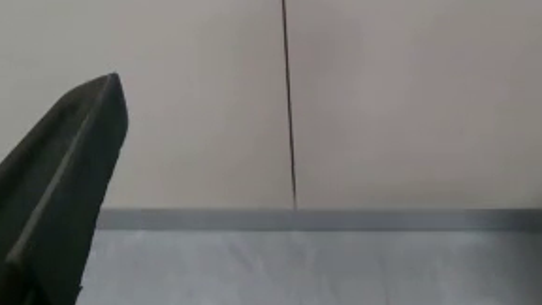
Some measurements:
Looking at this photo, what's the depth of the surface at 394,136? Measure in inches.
27.6 inches
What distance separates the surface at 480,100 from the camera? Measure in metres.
0.657 metres
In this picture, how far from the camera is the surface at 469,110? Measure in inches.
26.2 inches
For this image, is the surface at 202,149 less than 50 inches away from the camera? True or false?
True
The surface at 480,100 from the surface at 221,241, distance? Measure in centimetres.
42.8 centimetres
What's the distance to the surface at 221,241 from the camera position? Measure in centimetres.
89.9 centimetres
